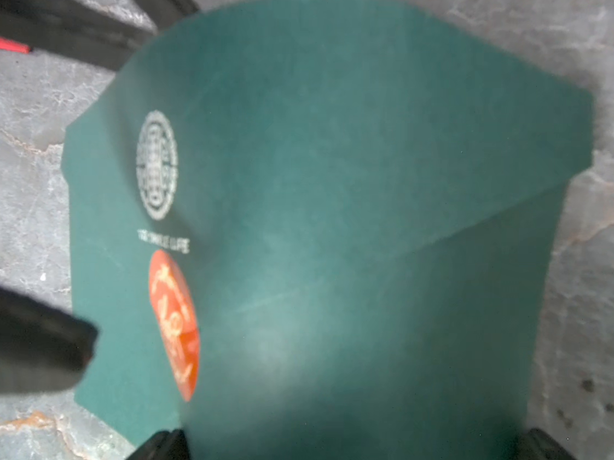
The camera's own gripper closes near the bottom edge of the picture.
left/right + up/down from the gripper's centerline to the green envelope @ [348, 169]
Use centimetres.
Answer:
left: 0 cm; up: 7 cm
